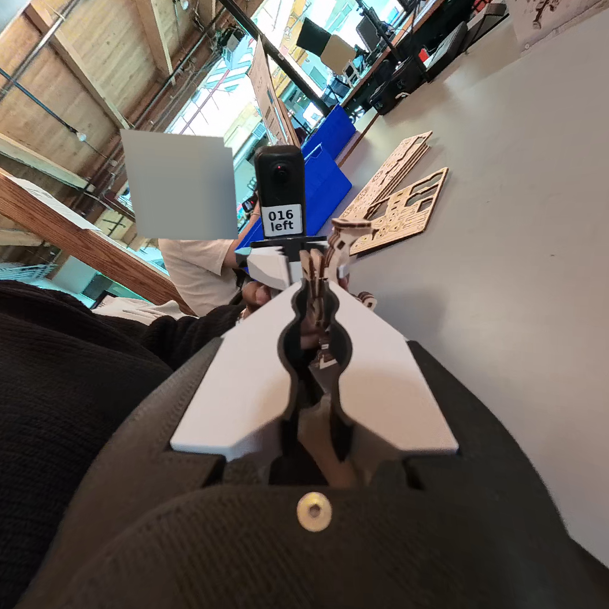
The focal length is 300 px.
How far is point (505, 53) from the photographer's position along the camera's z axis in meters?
0.380

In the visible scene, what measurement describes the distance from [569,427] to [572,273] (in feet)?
0.258

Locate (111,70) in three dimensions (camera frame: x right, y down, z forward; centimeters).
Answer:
(-264.7, -321.6, 422.6)

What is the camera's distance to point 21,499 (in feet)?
0.538

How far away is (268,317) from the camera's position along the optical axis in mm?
105

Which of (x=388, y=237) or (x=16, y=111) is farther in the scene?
(x=16, y=111)

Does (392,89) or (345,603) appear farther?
(392,89)

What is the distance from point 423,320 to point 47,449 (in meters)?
0.256

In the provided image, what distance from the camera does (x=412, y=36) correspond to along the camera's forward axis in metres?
0.651

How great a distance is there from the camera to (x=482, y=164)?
268 millimetres

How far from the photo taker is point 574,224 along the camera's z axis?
15.8 centimetres

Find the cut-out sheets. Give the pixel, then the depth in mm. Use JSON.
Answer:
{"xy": [402, 207], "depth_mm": 335}

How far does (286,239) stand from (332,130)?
3.009ft

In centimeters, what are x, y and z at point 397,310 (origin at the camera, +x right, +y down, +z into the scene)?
(7.8, 0.5, 24.2)

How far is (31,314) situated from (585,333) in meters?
0.397

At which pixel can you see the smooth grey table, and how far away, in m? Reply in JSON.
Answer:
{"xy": [535, 261], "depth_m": 0.164}

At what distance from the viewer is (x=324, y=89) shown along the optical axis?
14.943 ft

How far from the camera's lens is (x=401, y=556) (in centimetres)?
4.4

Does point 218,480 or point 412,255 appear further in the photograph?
point 412,255

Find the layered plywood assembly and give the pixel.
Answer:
[313,272]
